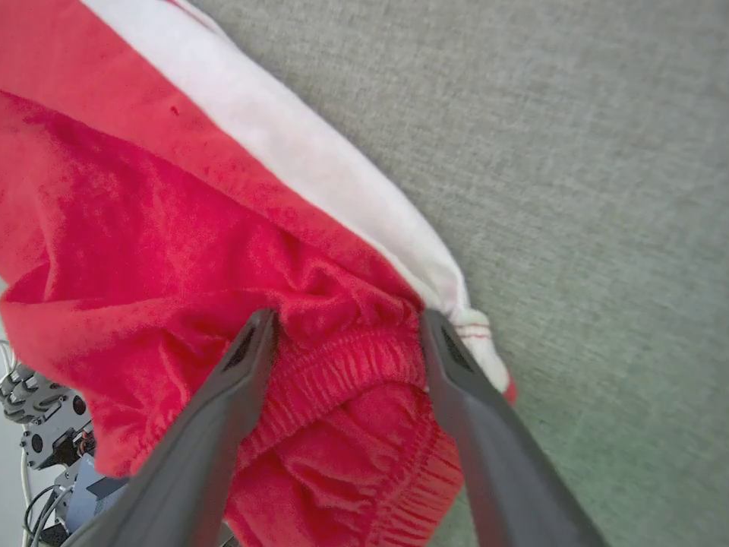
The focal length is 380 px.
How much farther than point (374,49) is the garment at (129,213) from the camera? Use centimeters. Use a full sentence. The camera's distance to the garment at (129,213) is greater than its distance to point (374,49) by 2.2 cm.
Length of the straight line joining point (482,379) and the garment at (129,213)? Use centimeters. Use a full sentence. Going straight from point (482,379) to the garment at (129,213) covers 12.1 cm.
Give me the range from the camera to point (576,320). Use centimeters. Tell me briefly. The depth of point (576,320) is 9.2 cm.
